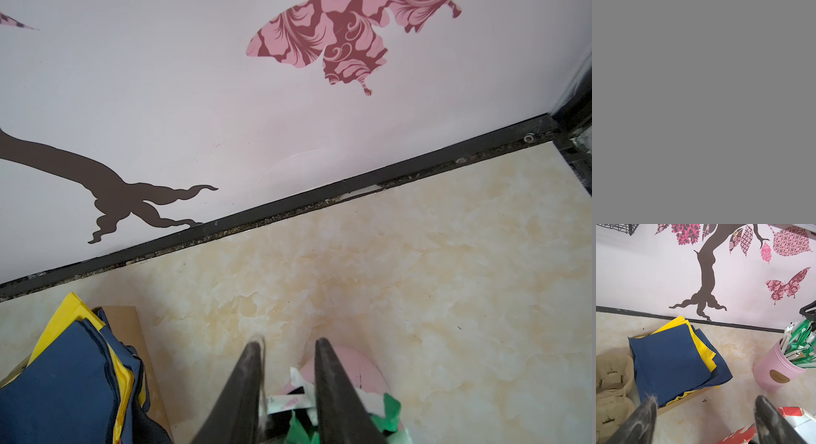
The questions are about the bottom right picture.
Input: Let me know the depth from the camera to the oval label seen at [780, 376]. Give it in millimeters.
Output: 456 millimeters
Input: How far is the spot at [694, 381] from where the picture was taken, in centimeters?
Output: 40.8 centimeters
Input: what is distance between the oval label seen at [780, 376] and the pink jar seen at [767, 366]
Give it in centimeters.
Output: 4.5 centimeters
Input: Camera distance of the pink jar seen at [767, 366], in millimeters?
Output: 480 millimeters
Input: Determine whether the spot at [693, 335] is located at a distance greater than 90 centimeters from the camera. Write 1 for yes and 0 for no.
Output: 0
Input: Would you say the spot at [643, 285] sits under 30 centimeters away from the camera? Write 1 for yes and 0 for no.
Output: 0
